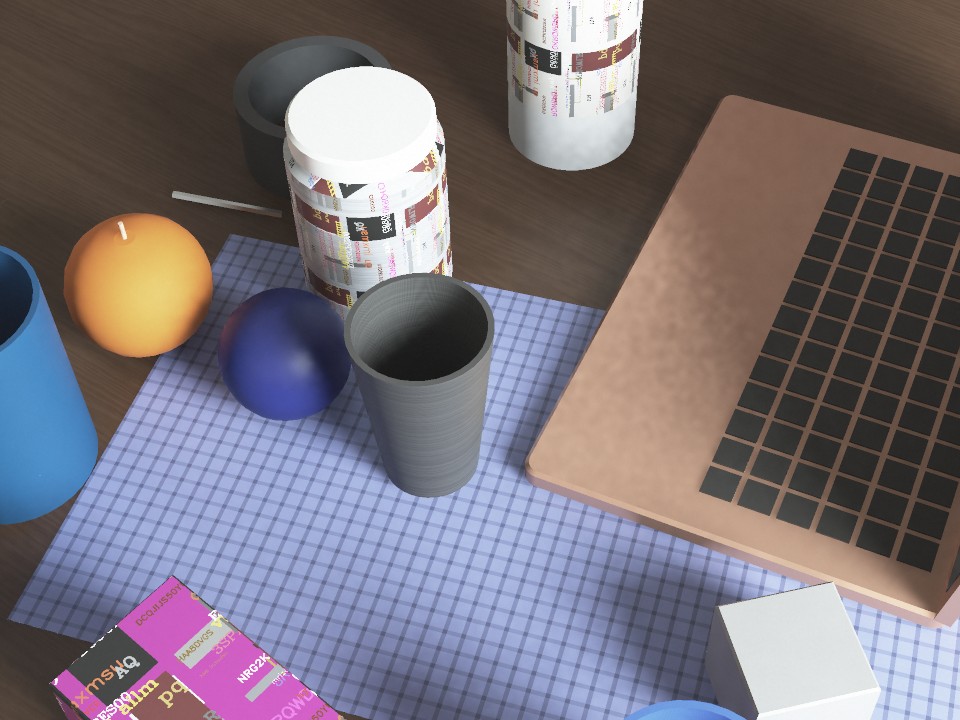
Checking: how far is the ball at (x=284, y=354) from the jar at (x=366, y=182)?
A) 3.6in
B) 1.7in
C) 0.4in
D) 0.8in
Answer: A) 3.6in
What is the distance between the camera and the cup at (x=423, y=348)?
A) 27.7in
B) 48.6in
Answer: A) 27.7in
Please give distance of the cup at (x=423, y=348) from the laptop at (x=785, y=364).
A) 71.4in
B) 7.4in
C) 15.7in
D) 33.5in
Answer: B) 7.4in
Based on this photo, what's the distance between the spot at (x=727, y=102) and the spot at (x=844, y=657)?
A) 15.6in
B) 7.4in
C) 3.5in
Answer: A) 15.6in
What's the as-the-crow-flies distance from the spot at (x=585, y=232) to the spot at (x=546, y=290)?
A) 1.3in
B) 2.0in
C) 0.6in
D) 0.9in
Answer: B) 2.0in
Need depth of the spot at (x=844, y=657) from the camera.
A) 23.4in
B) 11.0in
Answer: A) 23.4in
